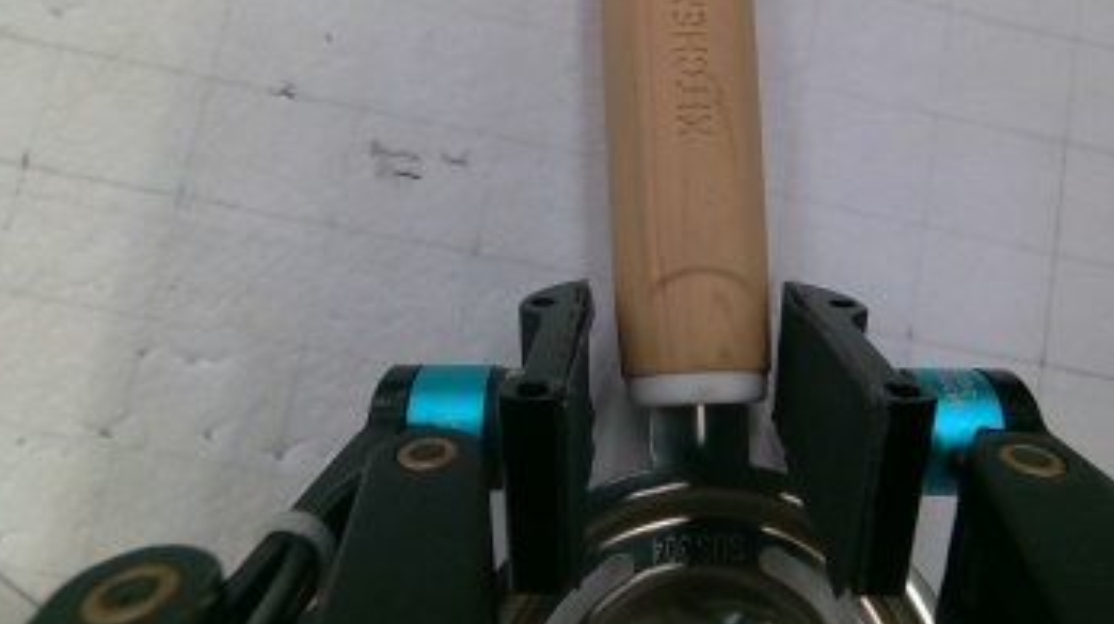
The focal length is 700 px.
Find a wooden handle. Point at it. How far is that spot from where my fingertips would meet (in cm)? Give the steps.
Where the fingertips would meet: pixel (677, 353), depth ≈ 11.4 cm
Wooden handle: pixel (686, 129), depth ≈ 9.4 cm
Ahead = object depth - fingertip depth = 9.4 - 11.4 = -2.0 cm
Right of the fingertips ≈ 0.0 cm
Down from the fingertips ≈ -3.2 cm
Total distance = √(ahead² + right² + down²) = √((-2.0)² + 0.0² + (-3.2)²) = 3.8 cm
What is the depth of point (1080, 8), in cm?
12.4
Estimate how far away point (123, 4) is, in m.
0.110
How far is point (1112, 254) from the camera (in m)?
0.119
